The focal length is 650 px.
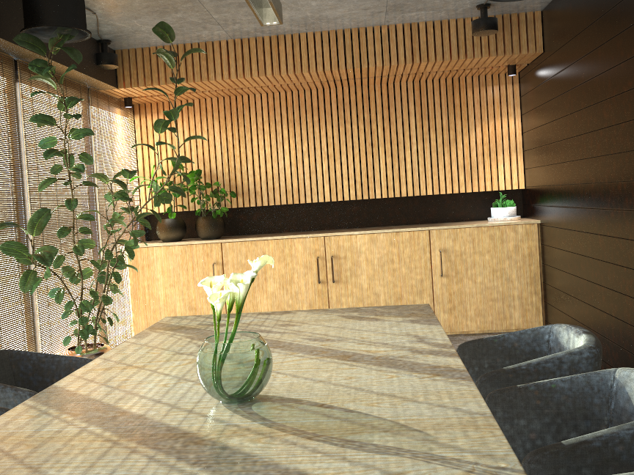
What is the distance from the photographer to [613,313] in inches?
212

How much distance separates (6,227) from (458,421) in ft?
13.1

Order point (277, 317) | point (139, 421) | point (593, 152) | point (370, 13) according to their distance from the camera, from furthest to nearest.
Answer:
1. point (370, 13)
2. point (593, 152)
3. point (277, 317)
4. point (139, 421)

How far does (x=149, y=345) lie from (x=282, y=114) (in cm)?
511

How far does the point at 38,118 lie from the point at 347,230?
3953 millimetres

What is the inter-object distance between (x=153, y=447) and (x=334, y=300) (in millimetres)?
5684

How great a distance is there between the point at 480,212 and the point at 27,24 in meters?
5.66

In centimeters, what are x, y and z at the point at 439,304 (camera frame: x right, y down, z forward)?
(143, 78, 761)

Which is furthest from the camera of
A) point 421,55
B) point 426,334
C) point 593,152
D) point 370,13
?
point 421,55

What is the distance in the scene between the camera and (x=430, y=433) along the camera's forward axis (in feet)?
6.69

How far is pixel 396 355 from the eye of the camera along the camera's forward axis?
10.0 feet

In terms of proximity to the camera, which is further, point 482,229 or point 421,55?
point 482,229

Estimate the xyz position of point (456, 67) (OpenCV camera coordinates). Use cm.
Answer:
(157, -192, 732)

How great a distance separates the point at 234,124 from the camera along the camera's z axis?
8262 mm

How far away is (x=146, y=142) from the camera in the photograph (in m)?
8.37

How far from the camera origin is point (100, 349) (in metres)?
6.01

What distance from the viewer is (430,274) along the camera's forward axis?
7.59m

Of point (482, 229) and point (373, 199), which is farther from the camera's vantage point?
point (373, 199)

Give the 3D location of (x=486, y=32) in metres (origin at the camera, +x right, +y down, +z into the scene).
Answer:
(1.69, -2.04, 6.45)

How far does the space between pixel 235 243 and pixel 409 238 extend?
2044mm

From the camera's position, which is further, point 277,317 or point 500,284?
point 500,284

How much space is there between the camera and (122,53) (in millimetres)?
7212

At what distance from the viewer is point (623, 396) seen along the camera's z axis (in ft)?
8.48
